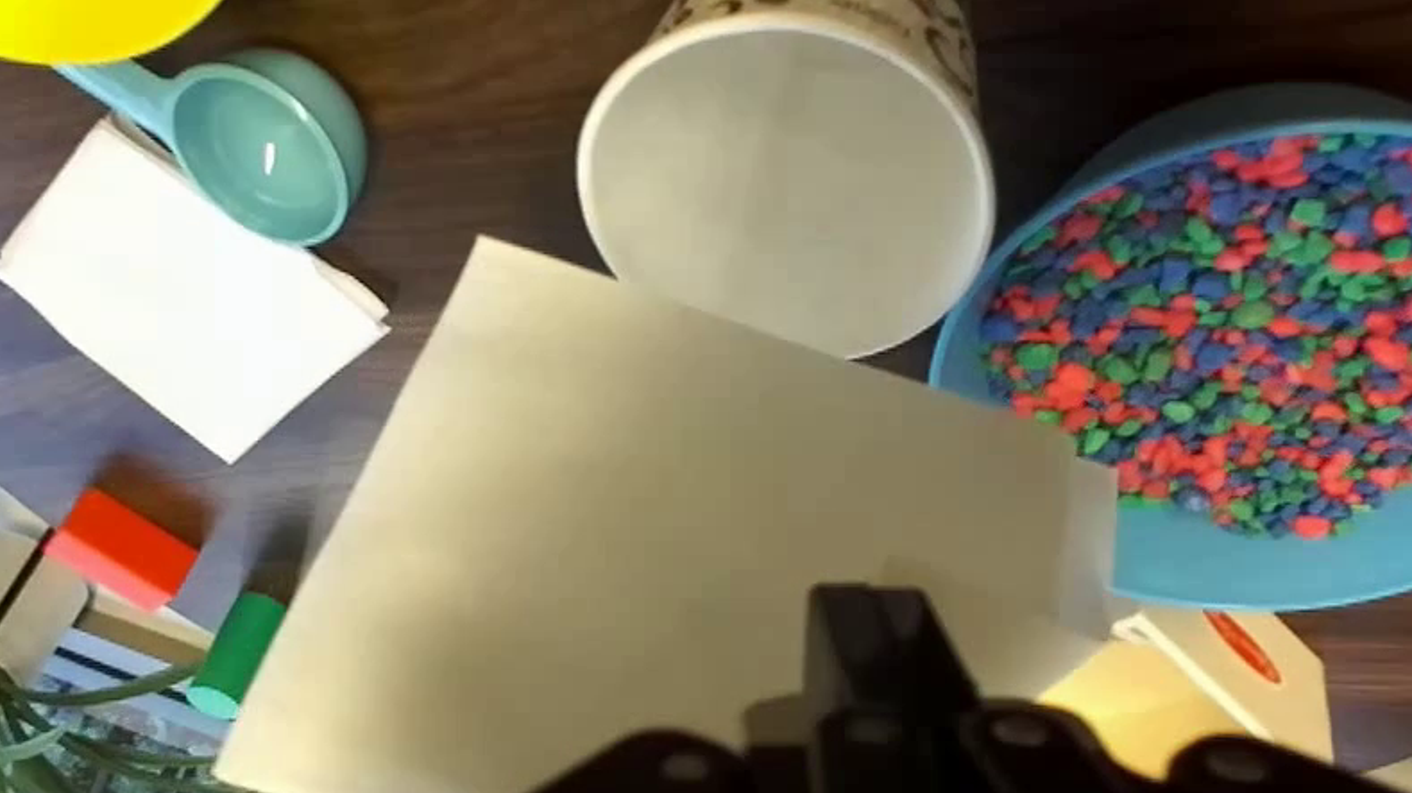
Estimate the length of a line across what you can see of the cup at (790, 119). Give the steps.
Real span ≈ 7.8 cm
Edge pixels: (587, 119), (978, 119)
Apparent span = 978 - 587 = 391 px
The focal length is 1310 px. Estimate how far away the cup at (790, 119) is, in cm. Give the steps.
Depth = focal length × real span / apparent span = 1310 × 7.8 / 391 = 26.1 cm
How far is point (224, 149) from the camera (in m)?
0.41
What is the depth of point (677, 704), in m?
0.18
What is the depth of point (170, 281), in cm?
49.4
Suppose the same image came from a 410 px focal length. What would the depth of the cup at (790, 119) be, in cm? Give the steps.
Depth = focal length × real span / apparent span = 410 × 7.8 / 391 = 8.2 cm
